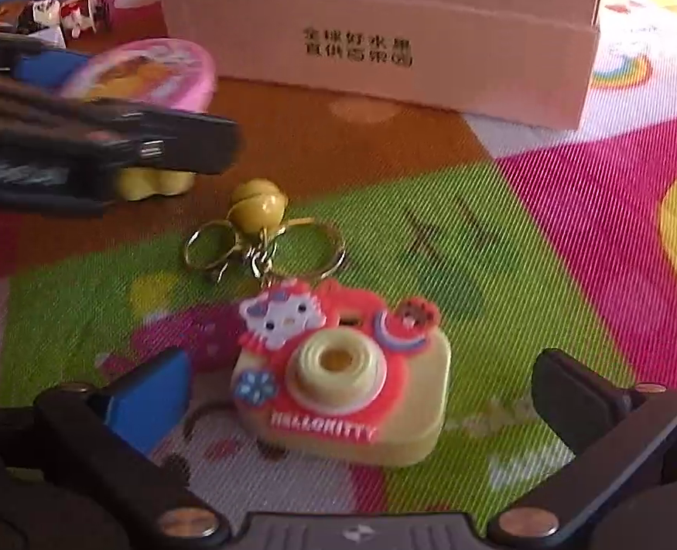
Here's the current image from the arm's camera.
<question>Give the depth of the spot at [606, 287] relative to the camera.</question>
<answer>0.179 m.</answer>
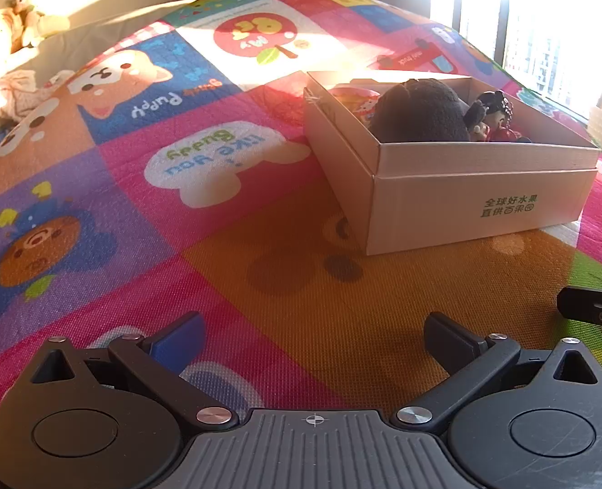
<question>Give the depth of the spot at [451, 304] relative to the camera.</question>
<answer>0.164 m.</answer>
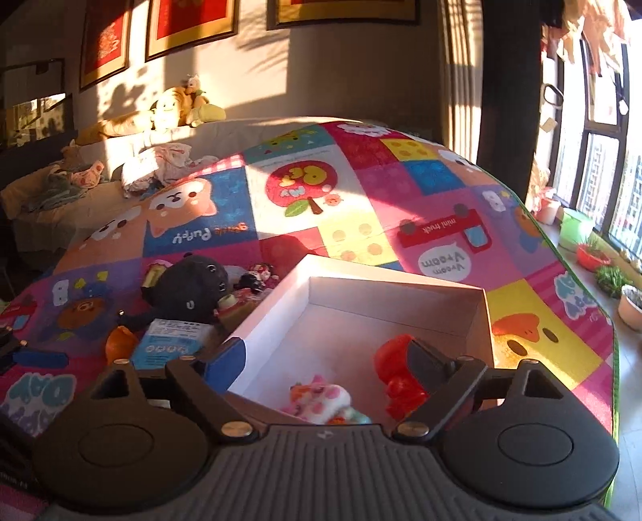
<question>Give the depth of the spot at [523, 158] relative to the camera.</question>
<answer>0.903 m.</answer>
